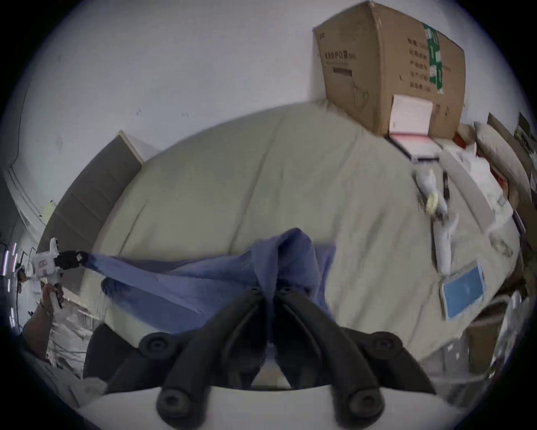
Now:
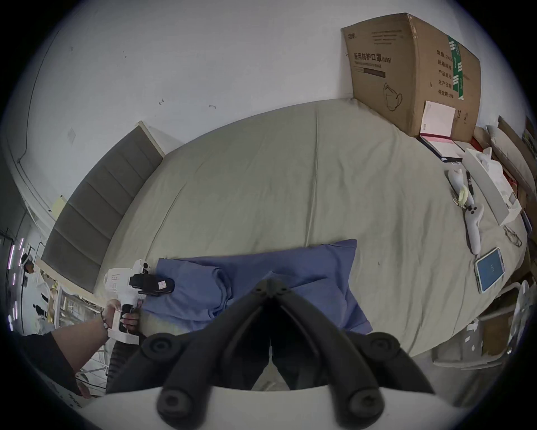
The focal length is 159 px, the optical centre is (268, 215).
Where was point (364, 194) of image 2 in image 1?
[298, 204]
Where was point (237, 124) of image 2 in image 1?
[208, 131]
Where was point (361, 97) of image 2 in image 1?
[333, 97]
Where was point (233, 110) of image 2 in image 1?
[206, 117]
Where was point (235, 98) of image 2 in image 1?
[207, 105]
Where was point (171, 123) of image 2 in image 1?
[149, 131]
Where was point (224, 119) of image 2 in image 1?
[197, 126]
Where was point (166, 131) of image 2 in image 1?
[144, 139]
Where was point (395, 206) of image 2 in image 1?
[333, 217]
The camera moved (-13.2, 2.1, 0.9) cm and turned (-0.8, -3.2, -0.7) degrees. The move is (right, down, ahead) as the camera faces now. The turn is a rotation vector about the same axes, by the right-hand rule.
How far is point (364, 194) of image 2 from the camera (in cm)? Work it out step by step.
In image 1: (298, 204)
Lens distortion: too large to triangulate
Depth by eye ≈ 30.9 cm
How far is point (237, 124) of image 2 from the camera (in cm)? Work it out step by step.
In image 1: (208, 131)
Lens distortion: too large to triangulate
Depth by eye ≈ 87.0 cm
